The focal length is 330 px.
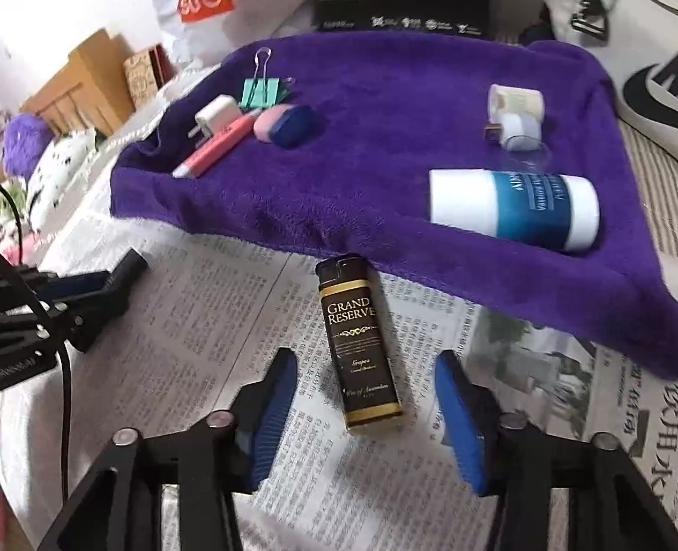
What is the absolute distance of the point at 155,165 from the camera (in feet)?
0.726

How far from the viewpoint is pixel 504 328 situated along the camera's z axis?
130mm

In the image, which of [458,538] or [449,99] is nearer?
[458,538]

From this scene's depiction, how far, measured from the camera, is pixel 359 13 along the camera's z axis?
29.6cm

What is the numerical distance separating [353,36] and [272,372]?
28.3cm

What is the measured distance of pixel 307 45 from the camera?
0.259m

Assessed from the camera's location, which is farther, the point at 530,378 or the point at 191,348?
the point at 191,348

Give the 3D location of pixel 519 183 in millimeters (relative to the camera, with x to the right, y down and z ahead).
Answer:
(73, -38, 117)

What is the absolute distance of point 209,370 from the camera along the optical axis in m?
0.149

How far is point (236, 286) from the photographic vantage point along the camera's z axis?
17.1 cm

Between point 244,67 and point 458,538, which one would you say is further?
point 244,67

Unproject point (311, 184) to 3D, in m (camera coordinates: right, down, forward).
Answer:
(-0.017, -0.054, 0.190)

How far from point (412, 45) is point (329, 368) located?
256mm

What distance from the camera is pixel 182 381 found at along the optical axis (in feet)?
0.486

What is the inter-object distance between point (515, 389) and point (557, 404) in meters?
0.021

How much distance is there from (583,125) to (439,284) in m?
0.164

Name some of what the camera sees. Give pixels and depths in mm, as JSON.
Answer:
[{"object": "blue-and-white bottle", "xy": [514, 208], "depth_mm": 115}, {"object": "newspaper", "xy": [230, 337], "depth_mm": 156}]

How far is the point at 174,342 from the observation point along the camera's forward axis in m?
0.161
